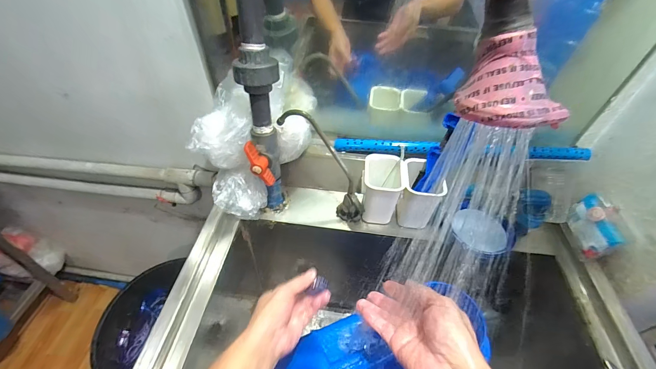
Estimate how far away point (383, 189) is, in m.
0.531
